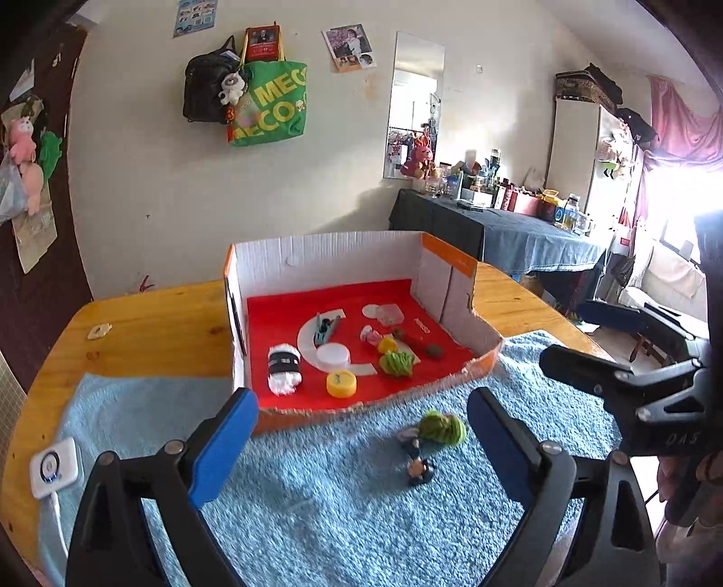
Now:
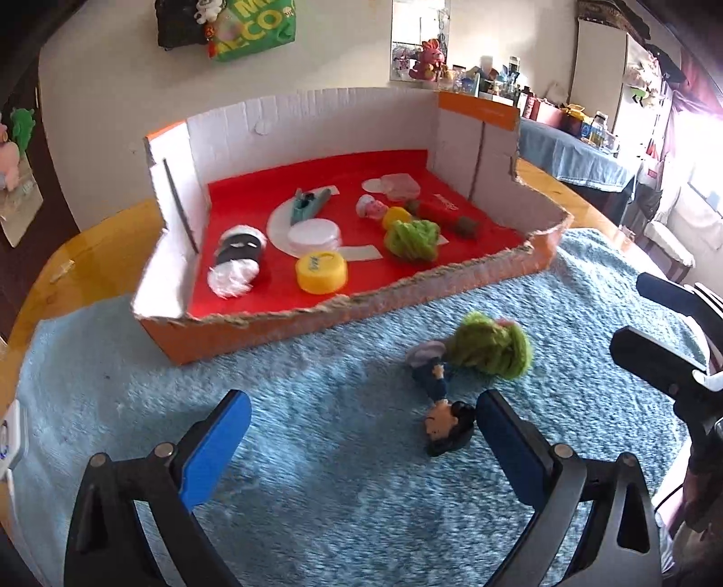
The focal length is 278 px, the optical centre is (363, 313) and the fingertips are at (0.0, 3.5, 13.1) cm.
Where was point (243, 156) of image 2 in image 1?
[276, 281]
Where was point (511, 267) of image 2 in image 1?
[462, 377]
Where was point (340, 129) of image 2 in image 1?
[348, 265]
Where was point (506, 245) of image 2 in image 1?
[460, 361]
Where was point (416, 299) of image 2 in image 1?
[398, 401]
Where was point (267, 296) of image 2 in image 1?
[306, 397]
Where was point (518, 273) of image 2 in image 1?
[467, 380]
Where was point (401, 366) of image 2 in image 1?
[391, 440]
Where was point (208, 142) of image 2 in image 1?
[250, 266]
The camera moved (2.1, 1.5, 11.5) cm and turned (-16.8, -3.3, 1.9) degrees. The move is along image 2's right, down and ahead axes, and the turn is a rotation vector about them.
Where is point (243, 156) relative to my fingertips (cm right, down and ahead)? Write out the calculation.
In image 1: (276, 281)
Lens distortion: too large to triangulate
Depth: about 23.3 cm
Right of the camera: about -12.3 cm
Down from the camera: about -16.2 cm
From the fingertips = (right, down, depth) - fingertips = (-12.3, -16.2, 23.3) - (0.0, 3.5, 13.1) = (-12.3, -19.7, 10.2) cm
Would closing now pinch that exact spot? no
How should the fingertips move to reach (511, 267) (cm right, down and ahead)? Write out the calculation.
In image 1: (462, 377)
Lens distortion: too large to triangulate
Depth: about 16.1 cm
Right of the camera: about 9.7 cm
Down from the camera: about -3.0 cm
From the fingertips = (right, down, depth) - fingertips = (9.7, -3.0, 16.1) - (0.0, 3.5, 13.1) = (9.7, -6.5, 3.0) cm
Would closing now pinch that exact spot? no
